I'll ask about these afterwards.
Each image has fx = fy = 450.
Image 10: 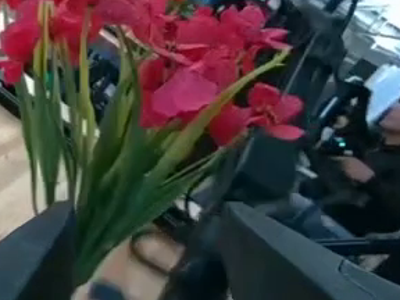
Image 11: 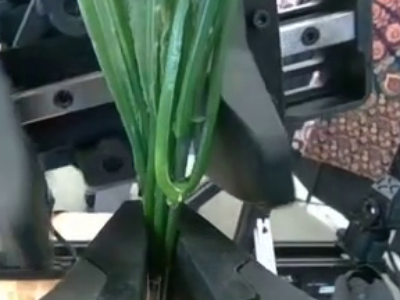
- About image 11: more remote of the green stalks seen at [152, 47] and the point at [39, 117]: the point at [39, 117]
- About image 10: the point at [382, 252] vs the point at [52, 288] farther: the point at [382, 252]
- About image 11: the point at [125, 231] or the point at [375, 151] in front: the point at [125, 231]
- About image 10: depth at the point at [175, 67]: 182 millimetres
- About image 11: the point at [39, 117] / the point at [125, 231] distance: 70 millimetres
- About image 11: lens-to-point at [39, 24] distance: 141 millimetres
